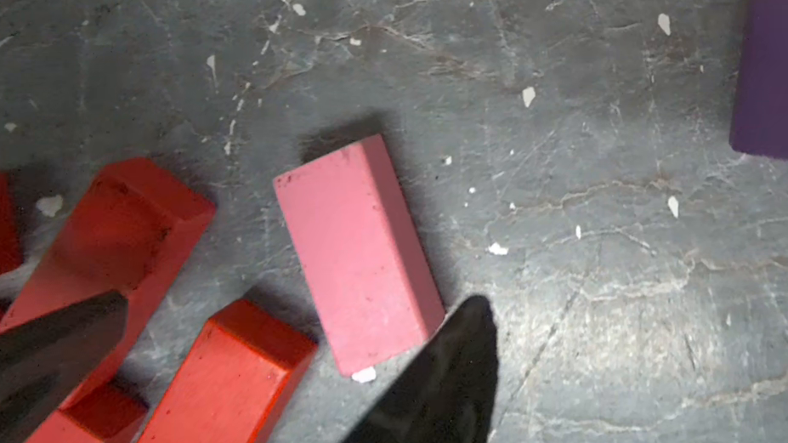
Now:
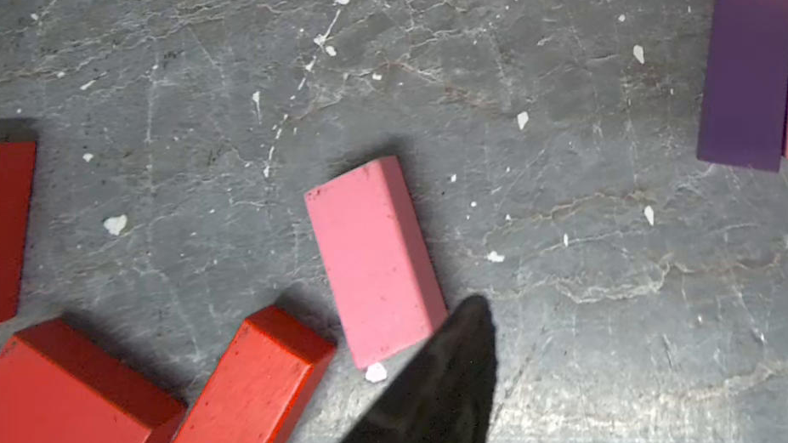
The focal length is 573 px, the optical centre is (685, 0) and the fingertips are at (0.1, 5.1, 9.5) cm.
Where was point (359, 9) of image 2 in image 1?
out of view
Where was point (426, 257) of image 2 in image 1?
[418, 251]
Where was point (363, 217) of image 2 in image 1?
[344, 207]
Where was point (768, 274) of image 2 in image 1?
out of view
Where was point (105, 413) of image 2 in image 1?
[50, 421]
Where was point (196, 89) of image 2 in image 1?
[137, 50]
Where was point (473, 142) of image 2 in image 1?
[471, 120]
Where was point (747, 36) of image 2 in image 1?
out of view
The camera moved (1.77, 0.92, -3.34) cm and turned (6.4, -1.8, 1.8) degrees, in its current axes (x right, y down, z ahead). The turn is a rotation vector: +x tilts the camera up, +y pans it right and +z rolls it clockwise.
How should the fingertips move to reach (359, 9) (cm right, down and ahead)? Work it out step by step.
In image 1: out of view, so can't triangulate
Depth by eye ≈ 22.8 cm
Right of the camera = (x - centre x) * depth / focal length = (359 - 685) * 22.8 / 573 = -13.0 cm
Down from the camera = (y - centre y) * depth / focal length = (9 - 0) * 22.8 / 573 = 0.4 cm
From the fingertips = (right, down, depth) - fingertips = (-13.0, 0.4, 22.8) - (0.1, 5.1, 9.5) = (-13.1, -4.7, 13.3) cm
Between the fingers? no
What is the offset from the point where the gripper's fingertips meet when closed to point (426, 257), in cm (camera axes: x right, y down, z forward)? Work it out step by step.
In image 1: (418, 251)
Lens distortion: small
Without the rotation = (418, 251) rotated by (-6.4, 1.8, -1.8) degrees = (434, 336)
Shift in y = 336 - 257 = 79 px
Pixels from centre = 336 - 0 = 336 px
Depth = (focal length * move down - pixels from centre * move ahead) / shift = (573 * 0.92 - 336 * (-3.34)) / 79 = (527.16 - (-1122.24)) / 79 = 1649.4 / 79 = 20.9 cm
Right of the camera ≈ -9.4 cm
Down from the camera ≈ 8.8 cm
From the fingertips = (right, down, depth) - fingertips = (-9.4, 8.8, 20.9) - (0.1, 5.1, 9.5) = (-9.5, 3.7, 11.4) cm
Between the fingers? no
